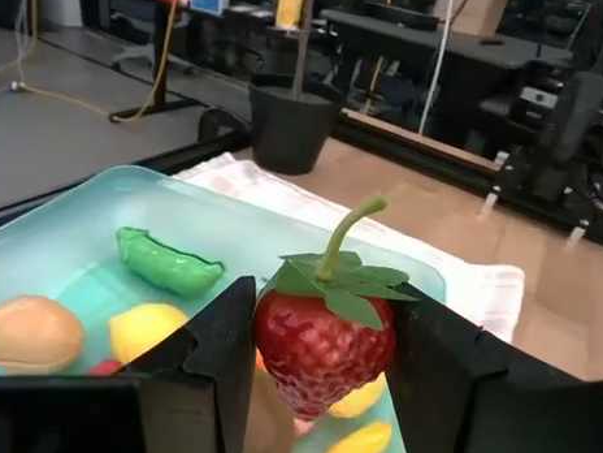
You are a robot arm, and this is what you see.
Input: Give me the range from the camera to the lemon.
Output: ~0.231 metres
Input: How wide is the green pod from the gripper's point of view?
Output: ~0.029 metres
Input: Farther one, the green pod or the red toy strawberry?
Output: the green pod
